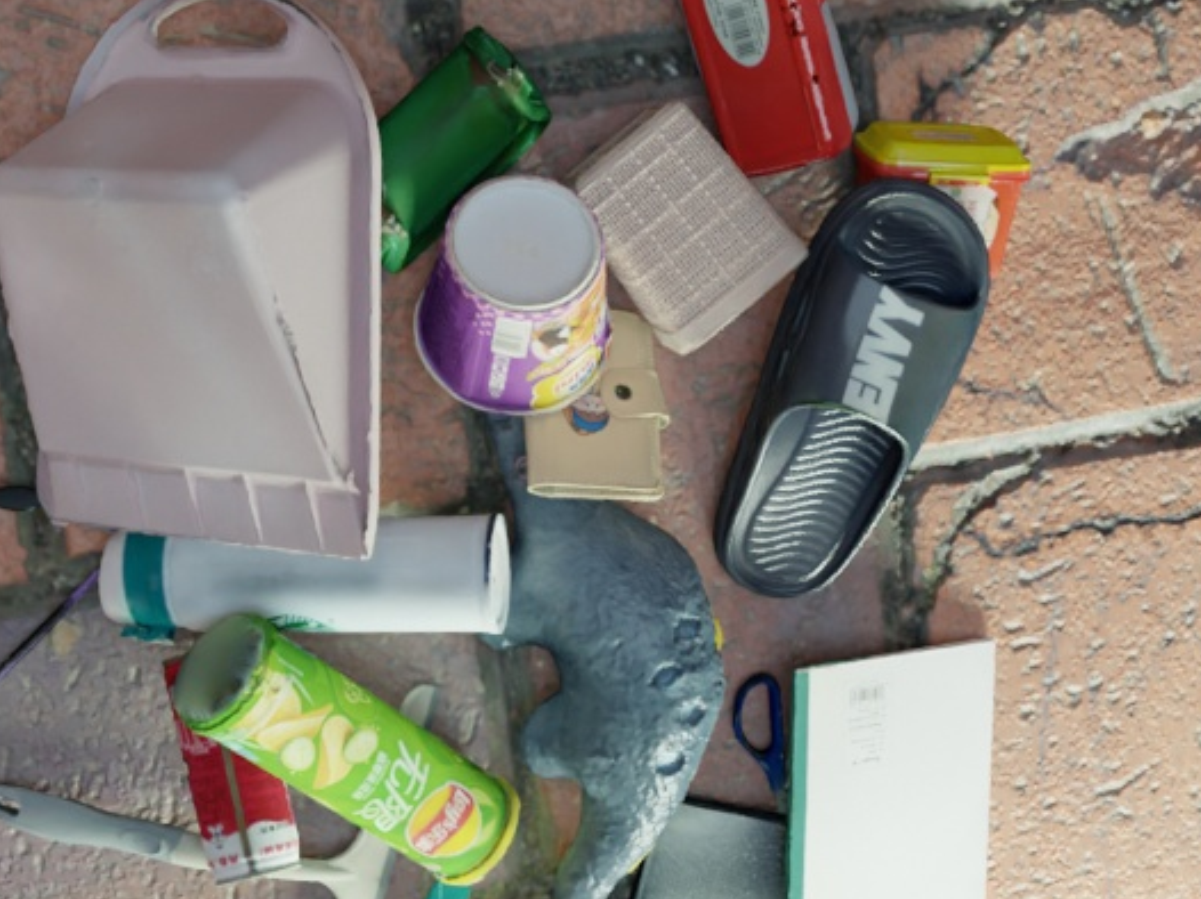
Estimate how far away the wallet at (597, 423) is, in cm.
118.4
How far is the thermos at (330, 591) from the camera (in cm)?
116.6
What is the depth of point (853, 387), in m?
1.137
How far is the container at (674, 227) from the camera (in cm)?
116.2
